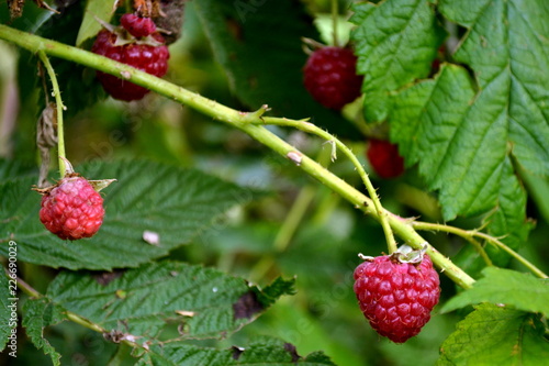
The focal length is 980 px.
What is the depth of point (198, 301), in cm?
23.5
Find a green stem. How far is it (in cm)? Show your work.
Position in the image: (355, 163)
Opposite edges: (267, 117), (395, 250)
Size in pixels = √((395 − 267)² + (250 − 117)²) = 185 px
True size ≈ 4.0 cm
Distance from the camera = focal length × true size / size in pixels = 980 × 4.0 / 185 = 21.2 cm
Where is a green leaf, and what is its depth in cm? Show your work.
Position in the image: (164, 299)
Opposite edges: (47, 295), (291, 292)
Size in pixels = √((291 − 47)² + (295 − 292)²) = 244 px
True size ≈ 5.9 cm
Distance from the camera = focal length × true size / size in pixels = 980 × 5.9 / 244 = 23.7 cm
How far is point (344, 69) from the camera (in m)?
0.27
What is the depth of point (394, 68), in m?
0.25
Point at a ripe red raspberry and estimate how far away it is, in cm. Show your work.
Position in the image: (396, 295)
Opposite edges: (360, 264), (427, 321)
Size in pixels = √((427 − 360)² + (321 − 264)²) = 88 px
True size ≈ 1.9 cm
Distance from the camera = focal length × true size / size in pixels = 980 × 1.9 / 88 = 21.2 cm
